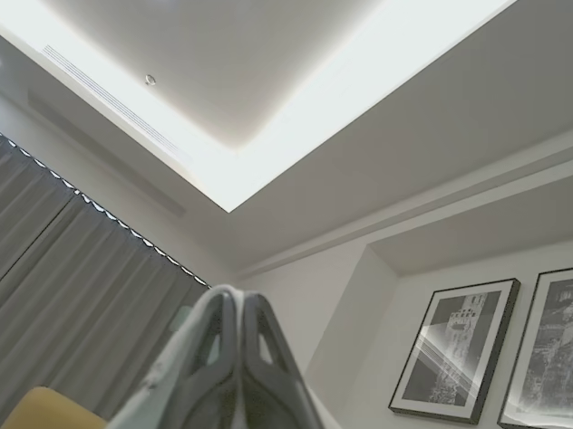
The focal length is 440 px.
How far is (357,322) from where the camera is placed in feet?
7.518

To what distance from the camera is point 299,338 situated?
2288mm

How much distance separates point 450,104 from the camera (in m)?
1.995

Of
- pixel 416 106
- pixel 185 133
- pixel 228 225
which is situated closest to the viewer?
pixel 416 106

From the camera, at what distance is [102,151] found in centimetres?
355.5

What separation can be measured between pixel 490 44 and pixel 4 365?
3437 millimetres

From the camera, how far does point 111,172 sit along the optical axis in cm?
372.3

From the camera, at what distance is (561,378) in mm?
1382

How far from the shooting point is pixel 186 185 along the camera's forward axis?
3368 millimetres

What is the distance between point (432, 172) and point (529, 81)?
1.981ft

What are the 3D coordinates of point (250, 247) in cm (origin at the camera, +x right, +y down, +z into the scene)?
(-29.3, 27.1, 360.4)

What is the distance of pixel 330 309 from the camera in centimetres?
227.2

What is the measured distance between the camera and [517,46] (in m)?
1.723

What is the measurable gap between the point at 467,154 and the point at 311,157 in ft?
2.671

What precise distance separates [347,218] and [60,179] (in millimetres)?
2367

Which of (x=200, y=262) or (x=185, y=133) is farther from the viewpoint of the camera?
(x=200, y=262)

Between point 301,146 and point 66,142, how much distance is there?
2214mm

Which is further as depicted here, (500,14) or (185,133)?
(185,133)

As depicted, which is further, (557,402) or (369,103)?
(369,103)

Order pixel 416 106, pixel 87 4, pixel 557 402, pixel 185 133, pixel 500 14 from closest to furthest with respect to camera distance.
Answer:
pixel 557 402
pixel 500 14
pixel 416 106
pixel 87 4
pixel 185 133

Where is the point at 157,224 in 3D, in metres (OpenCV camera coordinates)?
(-1.131, 0.080, 3.811)

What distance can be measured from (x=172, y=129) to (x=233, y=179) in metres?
0.557

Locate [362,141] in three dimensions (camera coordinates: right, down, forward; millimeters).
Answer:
(373, -359, 2340)
